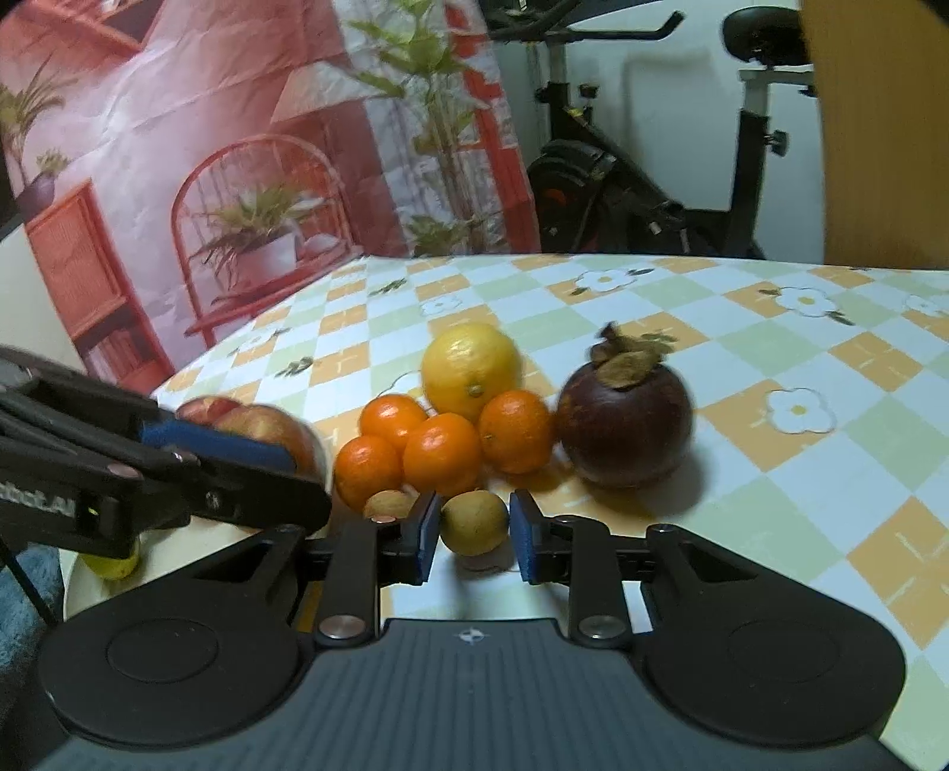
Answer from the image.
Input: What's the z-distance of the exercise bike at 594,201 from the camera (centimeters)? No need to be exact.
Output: Roughly 108 centimeters
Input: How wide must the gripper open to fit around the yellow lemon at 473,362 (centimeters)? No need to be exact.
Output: Roughly 5 centimeters
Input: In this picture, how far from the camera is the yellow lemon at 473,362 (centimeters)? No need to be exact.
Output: Roughly 21 centimeters
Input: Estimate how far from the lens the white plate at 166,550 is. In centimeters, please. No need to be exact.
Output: Roughly 21 centimeters
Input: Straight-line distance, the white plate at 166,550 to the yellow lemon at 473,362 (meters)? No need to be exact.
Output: Roughly 0.21 meters
